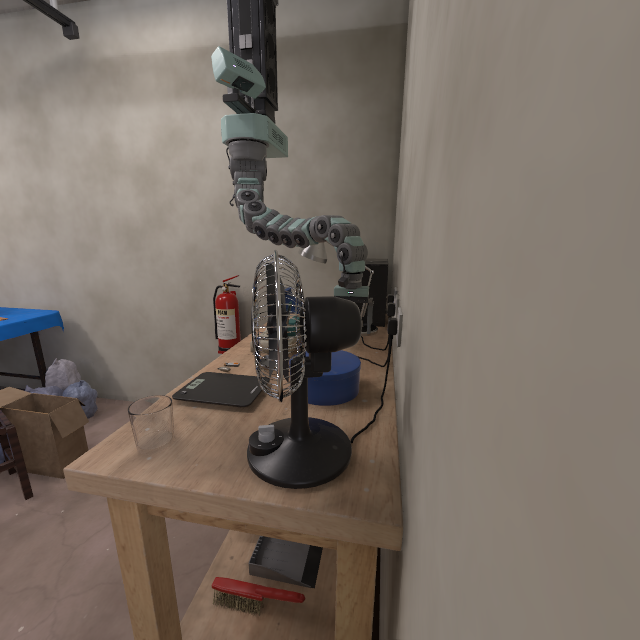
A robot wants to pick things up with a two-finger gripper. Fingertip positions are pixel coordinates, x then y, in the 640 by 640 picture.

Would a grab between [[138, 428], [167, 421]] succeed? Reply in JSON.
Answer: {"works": false, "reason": "too_narrow"}

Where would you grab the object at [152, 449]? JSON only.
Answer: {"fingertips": [[127, 431], [177, 418]]}

